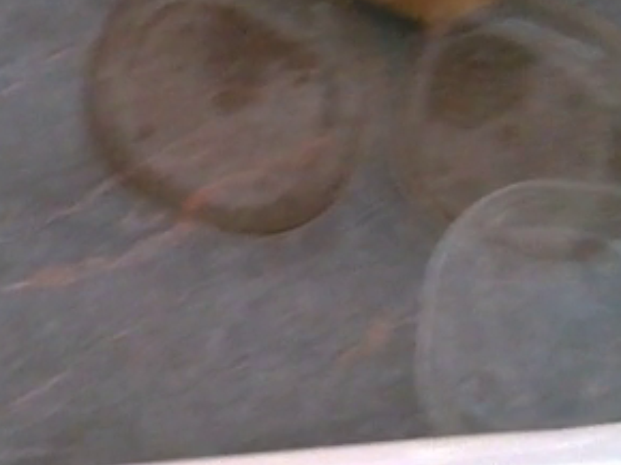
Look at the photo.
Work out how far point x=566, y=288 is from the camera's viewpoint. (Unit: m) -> 0.475 meters
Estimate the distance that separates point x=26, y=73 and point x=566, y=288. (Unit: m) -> 0.303 meters
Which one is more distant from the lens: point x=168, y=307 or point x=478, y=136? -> Point x=478, y=136
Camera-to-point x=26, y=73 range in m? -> 0.412 meters
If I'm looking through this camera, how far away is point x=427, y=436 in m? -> 0.431 meters
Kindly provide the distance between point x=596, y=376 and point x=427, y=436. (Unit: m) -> 0.101 meters
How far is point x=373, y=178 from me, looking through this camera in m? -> 0.456 meters
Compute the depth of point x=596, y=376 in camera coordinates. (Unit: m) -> 0.468 meters
